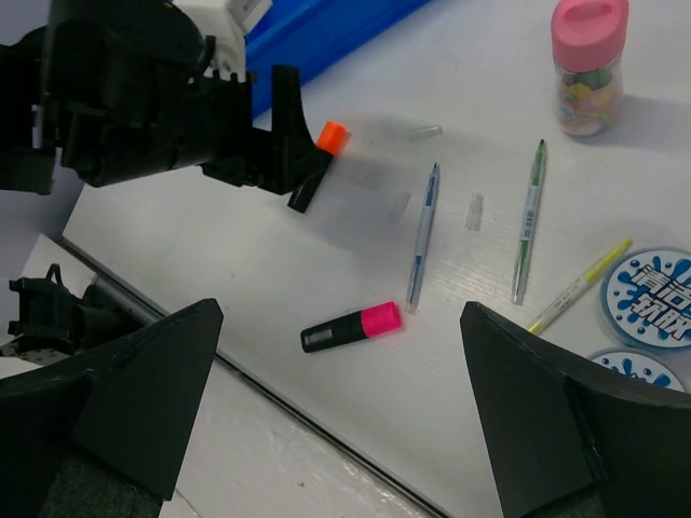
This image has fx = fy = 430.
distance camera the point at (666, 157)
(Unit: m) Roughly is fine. Approximately 0.32 m.
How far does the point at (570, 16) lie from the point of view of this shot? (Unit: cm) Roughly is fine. Estimated at 25 cm.
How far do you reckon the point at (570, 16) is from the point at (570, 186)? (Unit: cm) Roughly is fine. Approximately 14 cm.
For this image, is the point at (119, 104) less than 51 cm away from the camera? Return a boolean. true
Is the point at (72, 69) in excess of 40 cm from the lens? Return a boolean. false
